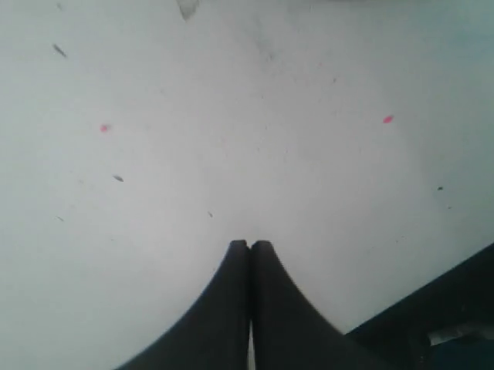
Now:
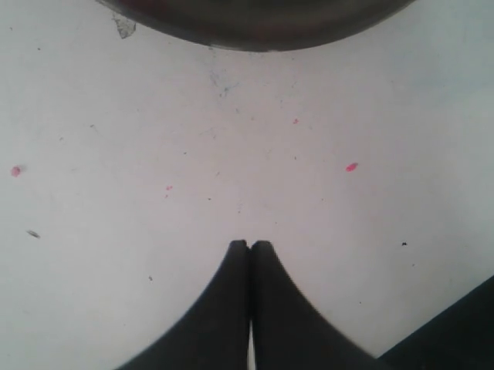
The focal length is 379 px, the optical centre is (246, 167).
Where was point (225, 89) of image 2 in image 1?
[271, 51]
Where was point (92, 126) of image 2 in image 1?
[160, 89]
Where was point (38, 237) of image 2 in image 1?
[121, 180]
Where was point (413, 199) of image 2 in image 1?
[449, 147]
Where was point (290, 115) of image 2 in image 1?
[331, 71]
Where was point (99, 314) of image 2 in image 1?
[171, 245]
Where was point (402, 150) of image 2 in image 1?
[439, 101]
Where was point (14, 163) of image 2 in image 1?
[102, 121]
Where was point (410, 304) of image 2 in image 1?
[445, 245]
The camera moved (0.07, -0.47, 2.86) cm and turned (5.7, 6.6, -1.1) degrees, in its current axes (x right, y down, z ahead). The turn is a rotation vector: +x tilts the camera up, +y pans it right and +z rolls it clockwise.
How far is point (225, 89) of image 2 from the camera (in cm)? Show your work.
Same point in image 1: (271, 51)
Lens distortion: small
Corrected for the turn = (271, 51) rotated by (-5.7, -6.6, 1.1) degrees = (229, 91)
Parallax in x = 229 - 225 = 4 px, too small to triangulate
Estimated depth ~ 18.0 cm
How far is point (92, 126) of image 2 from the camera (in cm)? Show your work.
Same point in image 1: (160, 89)
Lens distortion: small
Corrected for the turn = (160, 89) rotated by (-5.7, -6.6, 1.1) degrees = (116, 124)
Parallax in x = 116 - 92 = 24 px
Pixels from centre = 116 - 246 = -130 px
Depth = (focal length * move right - pixels from centre * move ahead) / parallax = (379 * 0.07 - (-130) * 2.86) / 24 = (26.53 - (-371.8)) / 24 = 398.33 / 24 = 16.6 cm
